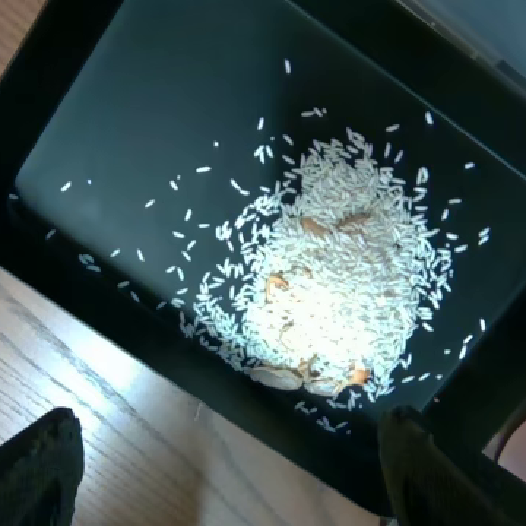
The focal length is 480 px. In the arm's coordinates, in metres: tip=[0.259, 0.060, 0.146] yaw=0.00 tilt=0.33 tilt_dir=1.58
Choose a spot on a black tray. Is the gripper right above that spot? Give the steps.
Black tray: at (183, 79)
Going straight down, the gripper lands at: (226, 290)
Error right in the picture: about -0.023 m
Error up in the picture: about 0.106 m
Picture right, in the arm's axes = (cos(yaw), sin(yaw)) = (cos(0.00), sin(0.00)) = (1.000, 0.000)
Picture up, in the arm's axes = (-sin(yaw), cos(yaw)) = (0.000, 1.000)
Move = error right * picture right + error up * picture up = -0.023 * (1.000, 0.000) + 0.106 * (0.000, 1.000) = (-0.023, 0.106) m
Goal = tip + move = (0.259, 0.060) + (-0.023, 0.106) = (0.236, 0.166) m
Distance to move = sqrt((-0.023)^2 + 0.106^2) = 0.108 m
Lined up (within 0.02 m)? 0.108 >= 0.02, so no
